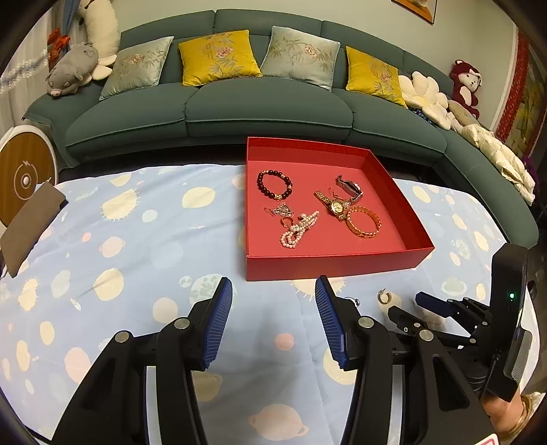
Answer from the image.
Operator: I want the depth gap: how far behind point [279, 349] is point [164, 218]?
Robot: 8.6 centimetres.
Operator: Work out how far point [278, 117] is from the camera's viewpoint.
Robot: 74.6 centimetres.
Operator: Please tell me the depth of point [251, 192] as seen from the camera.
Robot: 31.6 centimetres.
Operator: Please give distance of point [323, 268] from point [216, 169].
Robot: 24.7 centimetres.
